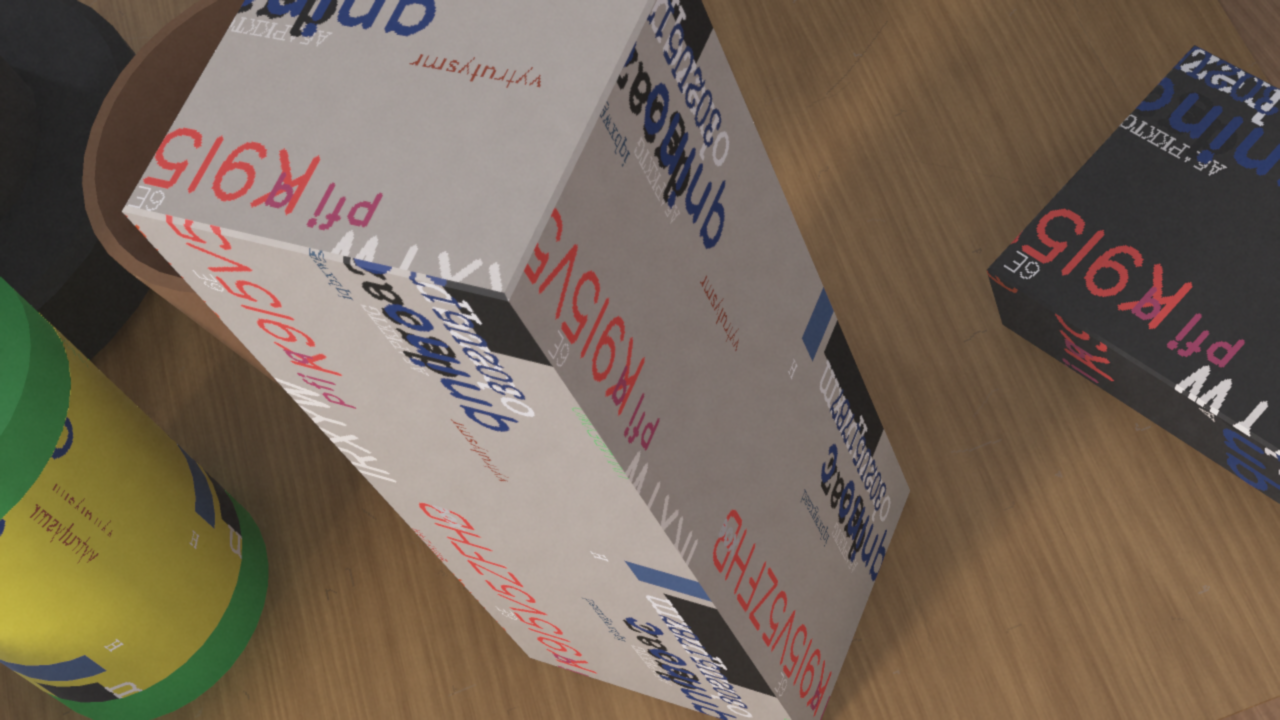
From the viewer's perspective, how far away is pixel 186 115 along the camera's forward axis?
330 mm

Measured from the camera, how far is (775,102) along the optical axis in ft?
1.782

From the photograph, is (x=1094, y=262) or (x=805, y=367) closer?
(x=805, y=367)

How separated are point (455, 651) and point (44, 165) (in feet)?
0.611

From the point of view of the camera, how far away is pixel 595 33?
0.313 m

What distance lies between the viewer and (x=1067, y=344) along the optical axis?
467 millimetres

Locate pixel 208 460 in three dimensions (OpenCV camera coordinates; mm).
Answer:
(-114, 26, 540)

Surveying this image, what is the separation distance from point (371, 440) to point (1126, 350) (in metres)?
0.170

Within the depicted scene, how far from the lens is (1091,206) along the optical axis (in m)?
0.467

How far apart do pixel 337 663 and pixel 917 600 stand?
0.142 m

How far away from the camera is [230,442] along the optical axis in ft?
1.775

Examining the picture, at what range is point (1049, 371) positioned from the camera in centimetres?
48.0

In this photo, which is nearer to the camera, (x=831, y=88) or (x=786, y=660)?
(x=786, y=660)

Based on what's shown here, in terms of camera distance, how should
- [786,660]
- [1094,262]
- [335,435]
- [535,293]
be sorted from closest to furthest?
1. [535,293]
2. [335,435]
3. [786,660]
4. [1094,262]

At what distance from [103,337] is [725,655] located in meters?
0.233

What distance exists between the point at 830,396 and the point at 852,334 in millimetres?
87

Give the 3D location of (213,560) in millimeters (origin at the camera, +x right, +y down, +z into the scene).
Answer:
(-102, 48, 490)

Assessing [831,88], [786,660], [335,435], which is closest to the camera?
[335,435]

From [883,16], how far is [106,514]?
241 mm

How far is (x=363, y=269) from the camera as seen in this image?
1.001ft

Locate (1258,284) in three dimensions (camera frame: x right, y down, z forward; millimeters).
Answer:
(134, -16, 445)

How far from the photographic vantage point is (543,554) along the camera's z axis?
0.401 meters

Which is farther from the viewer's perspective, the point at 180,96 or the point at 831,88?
the point at 831,88
